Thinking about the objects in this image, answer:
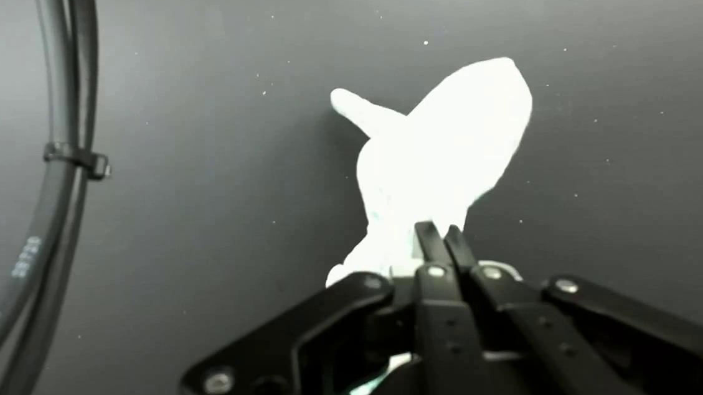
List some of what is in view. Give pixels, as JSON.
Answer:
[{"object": "bright cloth", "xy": [448, 144]}]

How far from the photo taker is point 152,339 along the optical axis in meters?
0.35

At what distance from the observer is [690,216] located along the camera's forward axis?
34.3 centimetres

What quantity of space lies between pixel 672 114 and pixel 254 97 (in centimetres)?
30.1

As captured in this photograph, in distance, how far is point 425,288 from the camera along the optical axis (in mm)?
119

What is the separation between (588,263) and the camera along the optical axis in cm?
34.8

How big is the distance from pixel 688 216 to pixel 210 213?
358 millimetres

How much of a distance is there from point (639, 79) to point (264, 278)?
30.8cm

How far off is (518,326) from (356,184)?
0.790 ft

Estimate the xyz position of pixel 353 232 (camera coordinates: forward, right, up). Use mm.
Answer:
(340, 1, -26)

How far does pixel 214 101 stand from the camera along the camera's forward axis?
322mm

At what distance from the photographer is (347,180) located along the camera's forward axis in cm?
33.3

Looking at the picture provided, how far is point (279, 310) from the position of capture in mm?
350

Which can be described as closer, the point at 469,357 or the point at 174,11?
the point at 469,357

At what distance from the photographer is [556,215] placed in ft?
1.12

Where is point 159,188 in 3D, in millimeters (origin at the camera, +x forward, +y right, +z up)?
(332, -138, 7)

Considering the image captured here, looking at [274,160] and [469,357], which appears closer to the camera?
[469,357]
